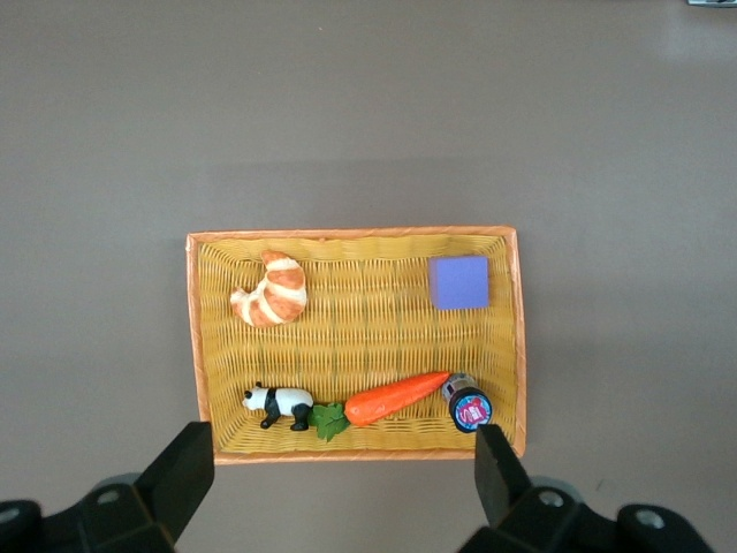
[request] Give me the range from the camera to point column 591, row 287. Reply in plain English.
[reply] The range from the camera to point column 591, row 287 is 59.7 cm.
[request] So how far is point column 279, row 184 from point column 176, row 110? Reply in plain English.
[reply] The distance from point column 279, row 184 to point column 176, row 110 is 16.6 cm.
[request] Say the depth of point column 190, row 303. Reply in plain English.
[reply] The range from the camera to point column 190, row 303 is 53.0 cm.
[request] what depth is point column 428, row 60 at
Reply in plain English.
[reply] Point column 428, row 60 appears at a camera distance of 58.0 cm.
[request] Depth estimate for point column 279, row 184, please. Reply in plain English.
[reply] From the viewpoint of this photo, point column 279, row 184 is 58.8 cm away.
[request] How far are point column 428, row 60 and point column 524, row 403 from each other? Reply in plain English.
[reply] The 3D distance between point column 428, row 60 and point column 524, row 403 comes to 45.2 cm.
